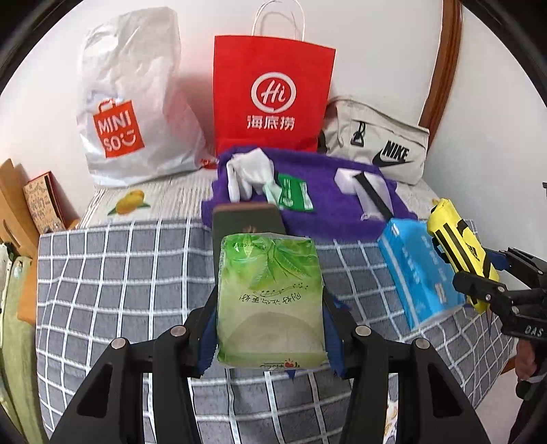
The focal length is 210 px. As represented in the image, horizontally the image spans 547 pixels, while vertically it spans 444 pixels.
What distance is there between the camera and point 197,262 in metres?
0.24

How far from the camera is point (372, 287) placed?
0.847 ft

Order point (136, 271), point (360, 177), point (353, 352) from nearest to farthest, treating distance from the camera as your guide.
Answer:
point (353, 352) → point (136, 271) → point (360, 177)

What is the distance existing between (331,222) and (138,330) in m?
0.28

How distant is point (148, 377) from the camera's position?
0.499 feet

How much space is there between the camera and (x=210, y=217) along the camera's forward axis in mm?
244

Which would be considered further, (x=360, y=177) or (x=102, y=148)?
(x=360, y=177)

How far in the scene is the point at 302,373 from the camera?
0.18m

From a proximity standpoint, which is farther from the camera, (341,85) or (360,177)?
(341,85)

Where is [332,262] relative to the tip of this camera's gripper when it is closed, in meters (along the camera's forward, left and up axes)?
(0.148, -0.085, 0.001)

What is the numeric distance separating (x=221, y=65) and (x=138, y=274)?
365mm

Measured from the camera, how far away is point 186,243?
0.838 ft

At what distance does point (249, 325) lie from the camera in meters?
0.09

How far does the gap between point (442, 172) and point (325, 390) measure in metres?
0.80

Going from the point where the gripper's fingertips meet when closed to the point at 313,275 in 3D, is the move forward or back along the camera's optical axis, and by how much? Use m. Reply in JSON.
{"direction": "back", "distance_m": 0.020}

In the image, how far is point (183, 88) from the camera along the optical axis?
1.184 ft

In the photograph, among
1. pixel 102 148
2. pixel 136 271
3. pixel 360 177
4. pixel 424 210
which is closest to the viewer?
pixel 136 271

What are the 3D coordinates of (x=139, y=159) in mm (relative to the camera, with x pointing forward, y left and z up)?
(291, 223, 133)

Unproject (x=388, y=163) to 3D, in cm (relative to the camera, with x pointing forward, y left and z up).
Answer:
(43.4, -29.1, 18.2)

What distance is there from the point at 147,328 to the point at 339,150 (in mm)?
499

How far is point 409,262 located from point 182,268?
289 mm

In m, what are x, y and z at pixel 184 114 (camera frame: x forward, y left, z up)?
(0.303, 0.152, 0.217)

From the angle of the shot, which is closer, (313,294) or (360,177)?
(313,294)

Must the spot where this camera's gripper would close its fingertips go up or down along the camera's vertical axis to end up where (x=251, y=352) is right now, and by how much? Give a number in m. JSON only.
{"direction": "down", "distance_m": 0.018}

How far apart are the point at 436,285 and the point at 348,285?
0.398 ft

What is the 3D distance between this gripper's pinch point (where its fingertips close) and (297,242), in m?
0.04

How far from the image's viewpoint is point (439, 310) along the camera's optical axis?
178mm
